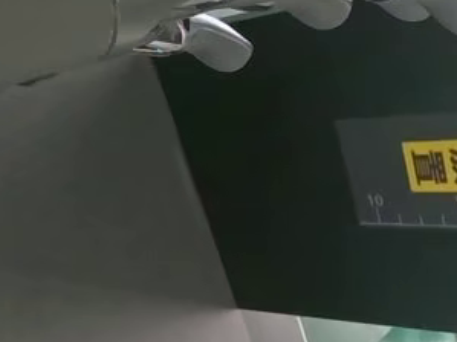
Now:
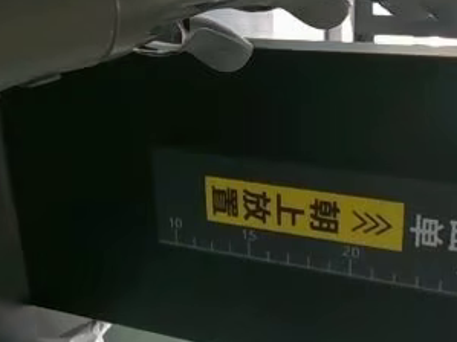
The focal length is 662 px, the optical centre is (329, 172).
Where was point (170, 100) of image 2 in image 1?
[346, 63]
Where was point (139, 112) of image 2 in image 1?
[315, 84]
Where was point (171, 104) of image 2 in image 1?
[349, 67]
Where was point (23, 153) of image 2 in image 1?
[202, 153]
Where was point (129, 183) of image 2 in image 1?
[316, 166]
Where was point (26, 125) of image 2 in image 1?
[199, 123]
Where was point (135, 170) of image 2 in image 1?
[320, 149]
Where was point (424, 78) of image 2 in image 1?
out of view
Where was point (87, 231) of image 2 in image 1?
[281, 224]
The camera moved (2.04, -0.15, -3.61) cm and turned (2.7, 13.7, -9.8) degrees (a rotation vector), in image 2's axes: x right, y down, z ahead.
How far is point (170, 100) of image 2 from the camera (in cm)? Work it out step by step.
In image 1: (346, 63)
Lens distortion: small
With the camera's turn undone = (346, 63) rotated by (-2.7, -13.7, 9.8) degrees = (203, 84)
Disparity in x = 203 - 170 = 33 px
Pixels from centre = 203 - 329 = -126 px
Depth = (focal length * move right - pixels from centre * move ahead) / disparity = (662 * 2.04 - (-126) * (-3.61)) / 33 = (1350.48 - 454.86) / 33 = 895.62 / 33 = 27.1 cm
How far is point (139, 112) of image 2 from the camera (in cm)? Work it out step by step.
In image 1: (315, 84)
Lens distortion: small
With the camera's turn undone = (315, 84) rotated by (-2.7, -13.7, 9.8) degrees = (167, 98)
Disparity in x = 167 - 139 = 28 px
Pixels from centre = 167 - 329 = -162 px
Depth = (focal length * move right - pixels from centre * move ahead) / disparity = (662 * 2.04 - (-162) * (-3.61)) / 28 = (1350.48 - 584.82) / 28 = 765.66 / 28 = 27.3 cm
